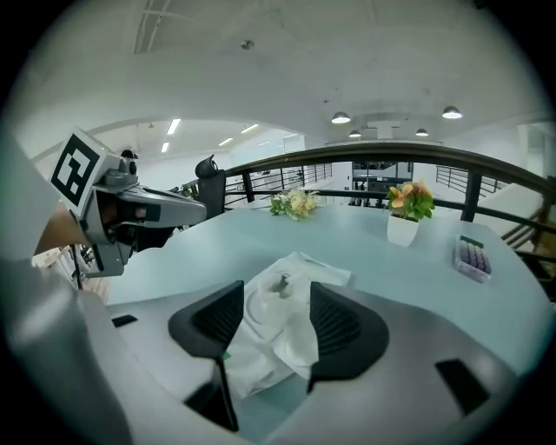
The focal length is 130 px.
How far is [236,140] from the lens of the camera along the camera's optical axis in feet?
16.639

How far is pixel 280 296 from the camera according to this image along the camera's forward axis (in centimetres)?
13.9

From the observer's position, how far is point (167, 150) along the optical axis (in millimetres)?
3906

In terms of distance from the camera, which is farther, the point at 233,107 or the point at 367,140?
the point at 367,140

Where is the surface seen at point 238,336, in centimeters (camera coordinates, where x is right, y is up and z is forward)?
(-4.1, -11.8, 10.4)

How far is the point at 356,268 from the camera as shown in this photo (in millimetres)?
208

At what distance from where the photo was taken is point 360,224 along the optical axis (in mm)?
352

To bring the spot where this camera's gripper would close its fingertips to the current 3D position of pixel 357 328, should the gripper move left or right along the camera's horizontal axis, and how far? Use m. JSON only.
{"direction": "right", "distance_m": 0.044}

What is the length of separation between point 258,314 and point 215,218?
56.2 centimetres

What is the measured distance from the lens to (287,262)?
0.586 feet

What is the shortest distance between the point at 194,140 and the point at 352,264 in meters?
6.048

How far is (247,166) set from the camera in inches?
36.80

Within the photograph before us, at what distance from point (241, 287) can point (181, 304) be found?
0.045m

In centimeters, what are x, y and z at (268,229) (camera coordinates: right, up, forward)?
(-3.6, -2.9, 41.3)

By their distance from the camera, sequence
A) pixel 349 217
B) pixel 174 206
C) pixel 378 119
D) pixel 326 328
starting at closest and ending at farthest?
pixel 326 328 < pixel 174 206 < pixel 349 217 < pixel 378 119

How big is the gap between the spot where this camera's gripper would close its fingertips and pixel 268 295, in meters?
0.043

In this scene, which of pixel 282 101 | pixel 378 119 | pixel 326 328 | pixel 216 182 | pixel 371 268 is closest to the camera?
pixel 326 328

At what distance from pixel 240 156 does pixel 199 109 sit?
376.0 centimetres

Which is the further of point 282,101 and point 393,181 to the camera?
point 393,181

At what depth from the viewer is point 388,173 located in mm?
4574

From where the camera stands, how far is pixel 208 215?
3.683ft

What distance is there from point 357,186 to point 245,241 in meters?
7.047

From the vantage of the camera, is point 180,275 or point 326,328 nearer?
point 326,328

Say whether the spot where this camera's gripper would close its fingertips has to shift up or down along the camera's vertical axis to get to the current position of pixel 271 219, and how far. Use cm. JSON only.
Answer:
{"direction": "up", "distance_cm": 5.5}

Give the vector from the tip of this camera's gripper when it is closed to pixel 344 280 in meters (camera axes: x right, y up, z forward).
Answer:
(0.097, -0.030, 0.055)

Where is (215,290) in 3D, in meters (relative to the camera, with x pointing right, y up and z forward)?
(-0.039, -0.043, 0.070)

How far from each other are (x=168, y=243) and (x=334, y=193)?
2.570 ft
